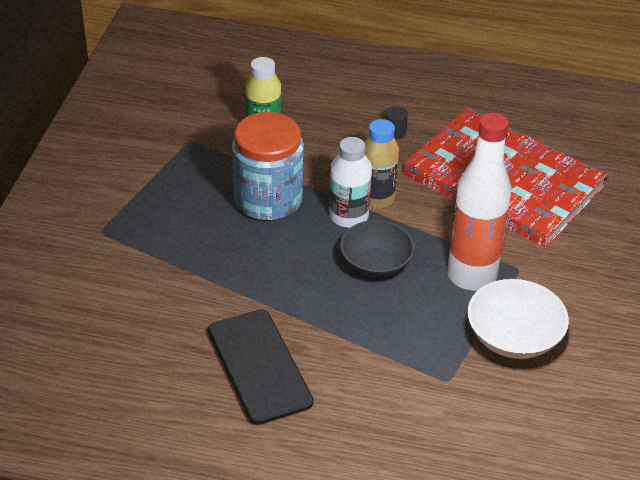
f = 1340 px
Q: Guess how far the bowl seen at (377, 248) is from the lens. Answer in meters.
A: 1.61 m
Q: the phone seen at (260, 367) further than 0.7 m from cam
True or false?
A: true
Q: How far away from the viewer does the bottle seen at (350, 184) sit, in meters?
A: 1.60 m
Q: When you look at this picture and think about how far things are from the camera, which would you say is nearer, the point at (13, 178) or the point at (453, 255)?
A: the point at (453, 255)
